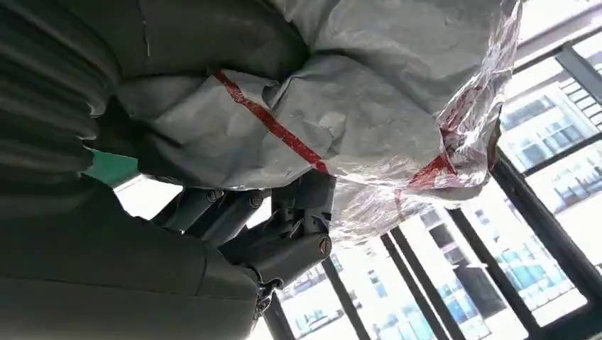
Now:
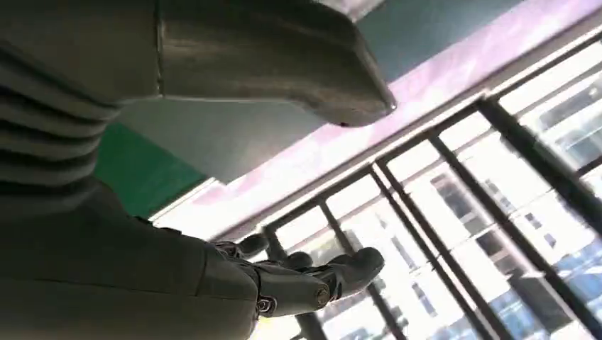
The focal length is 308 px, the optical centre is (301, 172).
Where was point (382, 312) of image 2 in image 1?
[339, 294]
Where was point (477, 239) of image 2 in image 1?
[431, 230]
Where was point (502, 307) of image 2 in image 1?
[447, 294]
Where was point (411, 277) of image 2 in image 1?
[368, 263]
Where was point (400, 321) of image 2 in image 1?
[354, 304]
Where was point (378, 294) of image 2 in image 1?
[336, 277]
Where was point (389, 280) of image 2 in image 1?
[348, 265]
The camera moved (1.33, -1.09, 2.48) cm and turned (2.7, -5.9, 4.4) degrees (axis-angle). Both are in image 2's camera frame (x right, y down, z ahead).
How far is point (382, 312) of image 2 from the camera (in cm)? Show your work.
Match in image 1: (339, 294)
Lens distortion: small
With the camera's turn undone = (339, 294) rotated by (-2.7, 5.9, -4.4) degrees = (383, 309)
Parallax in y = 309 - 312 = -3 px, too small to triangulate
Depth by eye ≈ 276.5 cm
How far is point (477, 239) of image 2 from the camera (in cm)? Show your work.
Match in image 1: (431, 230)
Lens distortion: small
With the camera's turn undone = (431, 230) rotated by (-2.7, 5.9, -4.4) degrees = (477, 237)
Parallax in y = 237 - 239 = -2 px, too small to triangulate
Depth by eye ≈ 268.8 cm
